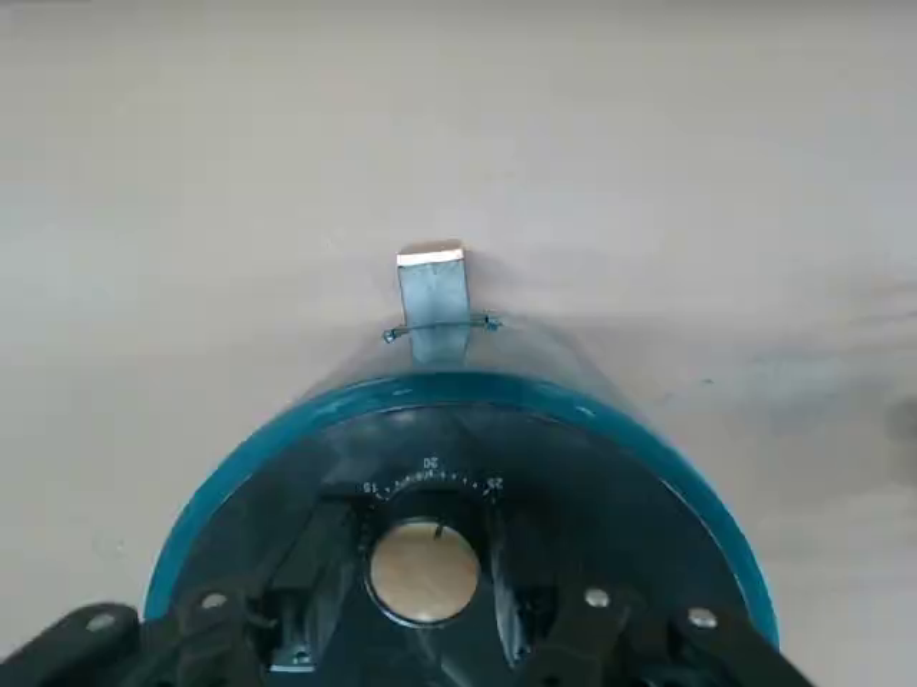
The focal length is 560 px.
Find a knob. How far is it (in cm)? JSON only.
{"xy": [426, 574], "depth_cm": 15.0}
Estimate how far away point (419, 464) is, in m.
0.17
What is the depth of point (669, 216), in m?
0.41
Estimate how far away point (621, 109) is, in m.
0.41
